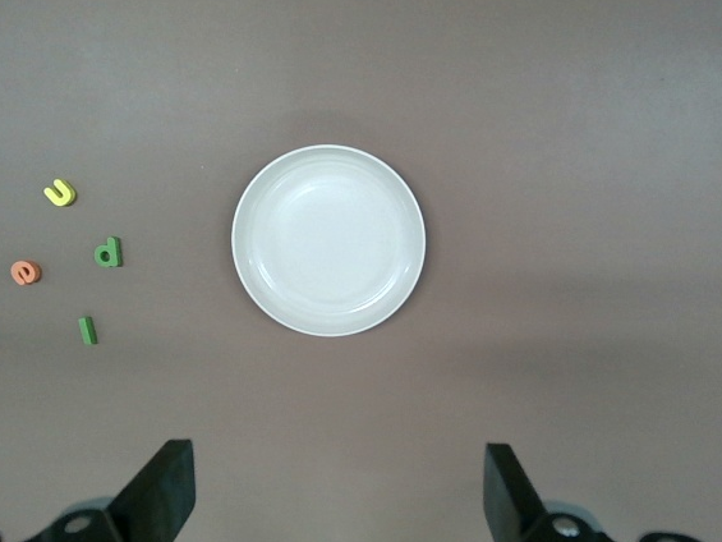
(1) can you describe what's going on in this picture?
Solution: an empty round dish sits on a plain greyish-brown surface, with a few small colourful letter shapes scattered to its left. two dark gripper fingers poke in from the bottom edge.
(2) Work out how far the point at (642, 418) is from the camera's viewpoint. (in cm) Answer in a sentence.
Solution: I'd estimate 56.2 cm.
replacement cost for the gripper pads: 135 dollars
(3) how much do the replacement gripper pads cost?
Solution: the replacement gripper pads cost 135 dollars.
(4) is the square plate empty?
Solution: the plate is actually round, and yes, it's empty.
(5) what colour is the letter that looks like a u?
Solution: yellow
(6) distance camera the beige plate near (329, 240)
(in cm) Tell me briefly.
Solution: Estimated at 53.0 cm.
